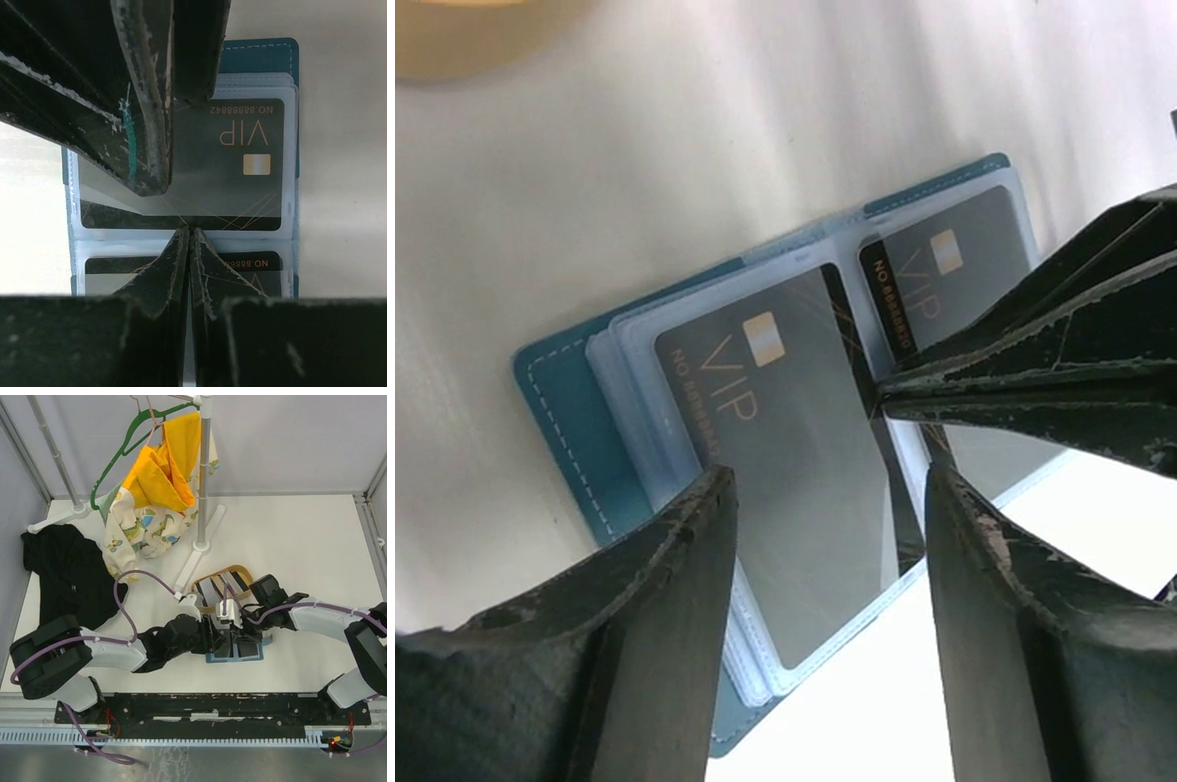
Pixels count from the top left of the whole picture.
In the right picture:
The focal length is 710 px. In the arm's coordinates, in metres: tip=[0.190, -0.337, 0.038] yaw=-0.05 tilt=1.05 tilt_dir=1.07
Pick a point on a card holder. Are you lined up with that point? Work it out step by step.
Card holder: pixel (563, 427)
Going straight down, the gripper lands at: (772, 473)
Offset right in the image ~ -0.047 m
Offset up in the image ~ 0.013 m
Image right, in the arm's axes = (cos(yaw), sin(yaw)) = (cos(-0.05), sin(-0.05)) = (0.999, -0.050)
Image up, in the arm's axes = (-sin(yaw), cos(yaw)) = (0.050, 0.999)
Move = offset right * image right + offset up * image up = -0.047 * (0.999, -0.050) + 0.013 * (0.050, 0.999) = (-0.046, 0.015) m
Target = tip + move = (0.190, -0.337) + (-0.046, 0.015) = (0.144, -0.322) m
Length of the move = sqrt((-0.046)**2 + 0.015**2) = 0.048 m
Lined up (within 0.02 m)? 0.048 >= 0.02, so no
